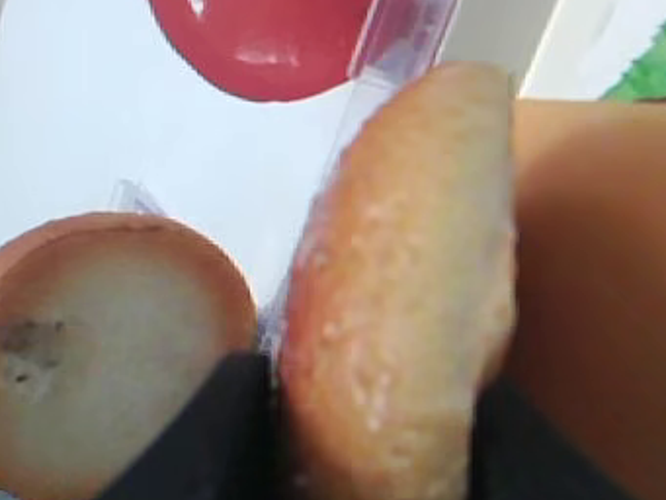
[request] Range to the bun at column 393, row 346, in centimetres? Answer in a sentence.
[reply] From where the picture was taken, the bun at column 393, row 346 is about 9cm away.
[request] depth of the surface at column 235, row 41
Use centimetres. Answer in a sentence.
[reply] The surface at column 235, row 41 is at a depth of 25cm.
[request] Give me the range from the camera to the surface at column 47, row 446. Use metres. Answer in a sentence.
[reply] The estimated depth of the surface at column 47, row 446 from the camera is 0.28m.
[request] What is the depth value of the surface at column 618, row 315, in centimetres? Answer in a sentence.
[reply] The estimated depth of the surface at column 618, row 315 from the camera is 14cm.
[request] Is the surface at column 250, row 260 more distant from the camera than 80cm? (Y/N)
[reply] N
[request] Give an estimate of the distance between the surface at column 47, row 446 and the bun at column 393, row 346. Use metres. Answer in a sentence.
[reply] The distance from the surface at column 47, row 446 to the bun at column 393, row 346 is 0.21m.
